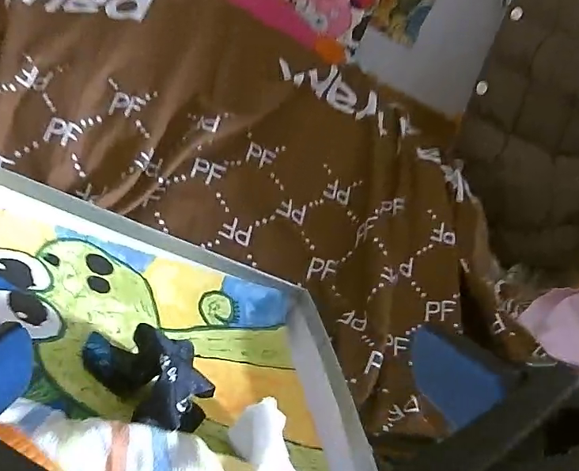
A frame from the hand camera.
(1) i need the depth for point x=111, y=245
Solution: 0.486 m
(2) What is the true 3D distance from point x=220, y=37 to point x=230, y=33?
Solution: 0.020 m
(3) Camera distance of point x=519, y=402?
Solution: 0.087 m
